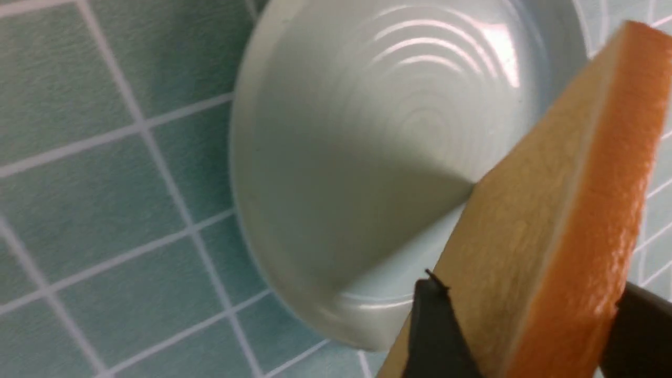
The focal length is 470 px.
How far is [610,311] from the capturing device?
3.72 inches

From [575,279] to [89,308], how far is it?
14.6cm

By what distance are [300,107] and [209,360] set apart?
0.350ft

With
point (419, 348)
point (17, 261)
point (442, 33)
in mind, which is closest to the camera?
point (419, 348)

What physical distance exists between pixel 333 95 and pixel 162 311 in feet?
0.328

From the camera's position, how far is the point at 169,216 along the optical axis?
16.0 centimetres

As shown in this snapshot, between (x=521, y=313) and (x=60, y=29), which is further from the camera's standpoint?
(x=60, y=29)

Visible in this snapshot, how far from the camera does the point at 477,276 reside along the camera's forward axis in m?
0.131

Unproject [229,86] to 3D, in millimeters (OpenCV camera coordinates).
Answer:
(-36, -36, 156)

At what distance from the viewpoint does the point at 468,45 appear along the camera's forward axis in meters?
0.207

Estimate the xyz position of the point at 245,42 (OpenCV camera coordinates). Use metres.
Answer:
(-0.030, -0.049, 0.154)

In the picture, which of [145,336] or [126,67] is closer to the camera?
[126,67]

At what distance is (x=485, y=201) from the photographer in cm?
17.4

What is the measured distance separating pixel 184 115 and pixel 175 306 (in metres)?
0.070

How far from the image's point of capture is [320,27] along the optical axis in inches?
6.61

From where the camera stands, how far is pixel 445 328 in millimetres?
93

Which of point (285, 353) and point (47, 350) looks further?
point (285, 353)

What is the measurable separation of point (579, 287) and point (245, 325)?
132mm

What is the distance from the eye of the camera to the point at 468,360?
84 millimetres

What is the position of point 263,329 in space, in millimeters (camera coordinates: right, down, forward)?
(-31, 56, 196)

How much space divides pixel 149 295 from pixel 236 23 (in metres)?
0.097

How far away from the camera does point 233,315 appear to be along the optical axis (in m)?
0.185

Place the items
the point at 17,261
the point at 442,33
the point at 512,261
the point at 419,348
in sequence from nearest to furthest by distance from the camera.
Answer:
the point at 419,348
the point at 512,261
the point at 17,261
the point at 442,33
